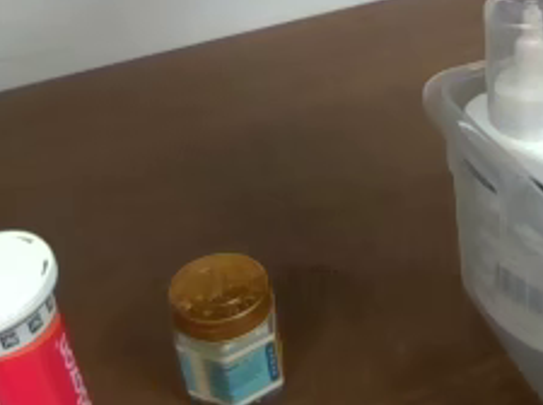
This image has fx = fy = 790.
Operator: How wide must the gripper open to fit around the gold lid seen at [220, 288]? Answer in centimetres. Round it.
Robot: ~4 centimetres
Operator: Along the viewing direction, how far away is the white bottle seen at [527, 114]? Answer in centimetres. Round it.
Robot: ~26 centimetres
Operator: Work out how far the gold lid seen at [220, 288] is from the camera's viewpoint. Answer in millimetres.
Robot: ~296 millimetres
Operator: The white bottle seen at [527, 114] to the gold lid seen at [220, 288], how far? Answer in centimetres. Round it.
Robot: ~13 centimetres
